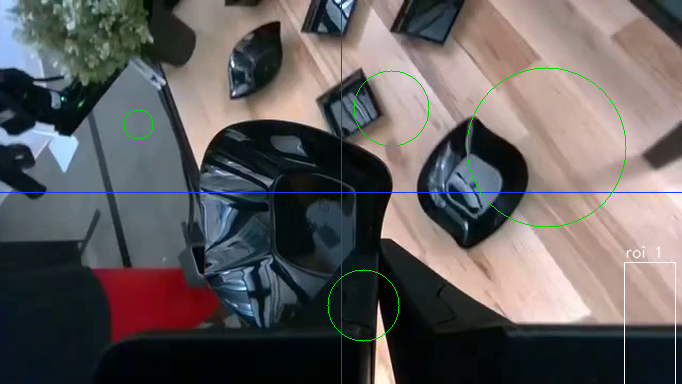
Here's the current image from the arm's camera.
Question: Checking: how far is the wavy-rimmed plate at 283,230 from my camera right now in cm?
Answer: 11.7 centimeters.

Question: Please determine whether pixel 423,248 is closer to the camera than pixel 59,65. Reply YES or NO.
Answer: YES.

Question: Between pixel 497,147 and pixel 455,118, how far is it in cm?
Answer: 5.6 centimeters.

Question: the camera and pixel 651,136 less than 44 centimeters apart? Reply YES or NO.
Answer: YES.

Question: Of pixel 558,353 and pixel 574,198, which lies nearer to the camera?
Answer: Pixel 558,353.

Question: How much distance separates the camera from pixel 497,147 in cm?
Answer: 28.7 centimeters.

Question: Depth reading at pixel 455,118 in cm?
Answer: 32.7 centimeters.

